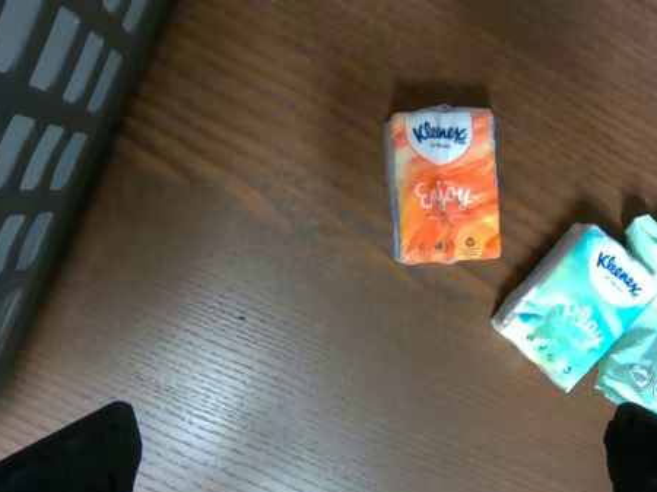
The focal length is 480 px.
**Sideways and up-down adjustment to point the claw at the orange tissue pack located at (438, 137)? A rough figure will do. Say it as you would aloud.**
three centimetres right, three centimetres up

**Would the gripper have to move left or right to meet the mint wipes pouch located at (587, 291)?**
right

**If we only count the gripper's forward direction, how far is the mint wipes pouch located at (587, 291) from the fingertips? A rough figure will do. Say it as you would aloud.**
fourteen centimetres

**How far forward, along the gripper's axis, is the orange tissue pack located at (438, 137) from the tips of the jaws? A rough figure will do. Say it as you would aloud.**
sixteen centimetres

